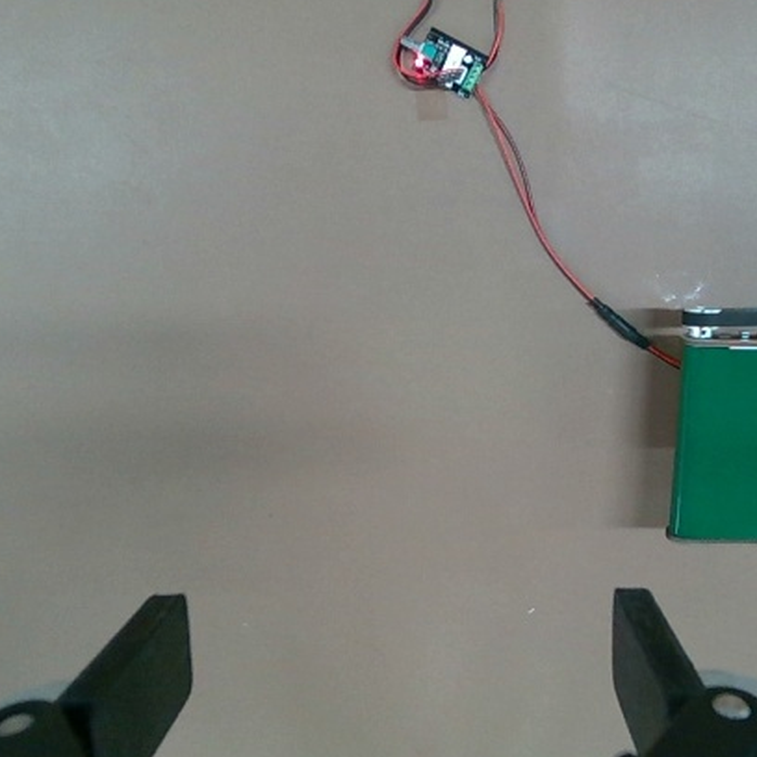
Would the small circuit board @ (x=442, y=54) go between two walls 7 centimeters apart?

Yes

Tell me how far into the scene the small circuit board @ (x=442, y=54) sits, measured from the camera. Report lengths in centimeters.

Around 53.9 centimeters.

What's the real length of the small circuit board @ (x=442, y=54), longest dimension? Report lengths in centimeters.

My estimate is 5.4 centimeters.

